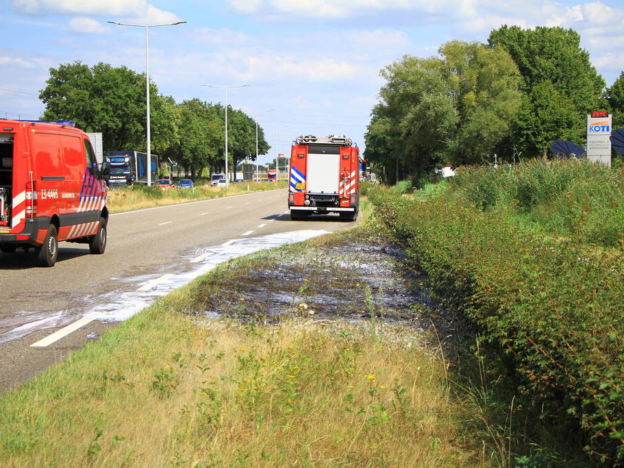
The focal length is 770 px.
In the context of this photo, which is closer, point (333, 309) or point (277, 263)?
point (333, 309)

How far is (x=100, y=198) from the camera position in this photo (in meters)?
15.9

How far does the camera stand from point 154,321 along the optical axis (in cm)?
775

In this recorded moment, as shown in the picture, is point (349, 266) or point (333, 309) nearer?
point (333, 309)

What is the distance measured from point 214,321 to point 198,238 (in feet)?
37.6

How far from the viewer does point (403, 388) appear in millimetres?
5119

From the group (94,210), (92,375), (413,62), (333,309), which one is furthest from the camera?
(413,62)

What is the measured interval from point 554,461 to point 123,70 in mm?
67051

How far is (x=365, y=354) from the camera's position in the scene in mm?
6093

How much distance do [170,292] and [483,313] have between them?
17.5ft

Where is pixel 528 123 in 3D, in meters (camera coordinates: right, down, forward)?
(17.17, -8.75, 61.20)

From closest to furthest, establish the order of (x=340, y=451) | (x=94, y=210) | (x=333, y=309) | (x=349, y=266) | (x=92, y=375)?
(x=340, y=451)
(x=92, y=375)
(x=333, y=309)
(x=349, y=266)
(x=94, y=210)

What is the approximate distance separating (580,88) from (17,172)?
206 ft

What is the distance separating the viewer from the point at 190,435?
170 inches

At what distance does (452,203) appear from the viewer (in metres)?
14.9

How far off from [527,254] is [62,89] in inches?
2494

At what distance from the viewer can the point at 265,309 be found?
337 inches

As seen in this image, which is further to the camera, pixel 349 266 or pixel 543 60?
pixel 543 60

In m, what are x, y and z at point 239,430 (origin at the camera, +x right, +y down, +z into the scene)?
(-0.41, 1.12, 4.38)

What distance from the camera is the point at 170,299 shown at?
9.14m

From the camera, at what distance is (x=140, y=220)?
26.2 meters

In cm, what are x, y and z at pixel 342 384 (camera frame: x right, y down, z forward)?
(21, 103, 526)

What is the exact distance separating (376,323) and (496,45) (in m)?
60.1
